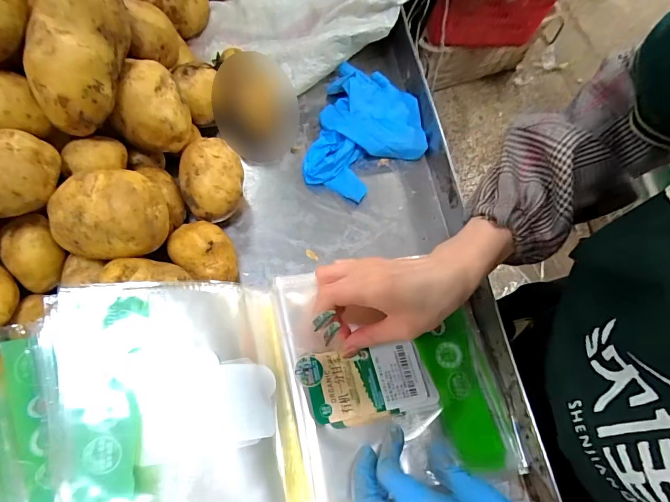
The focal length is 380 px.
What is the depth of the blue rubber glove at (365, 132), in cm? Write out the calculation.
Edges: (385, 76), (344, 199)
True size: about 14.9 cm
Size in pixels = sqrt((385 - 344)^2 + (199 - 76)^2) = 130 px
Depth = focal length * true size / size in pixels = 380 * 14.9 / 130 = 43.6 cm
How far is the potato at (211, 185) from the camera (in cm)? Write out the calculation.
Edges: (212, 137), (212, 222)
True size: about 9.0 cm
Size in pixels = 222 - 137 = 85 px
Depth = focal length * true size / size in pixels = 380 * 9.0 / 85 = 40.2 cm
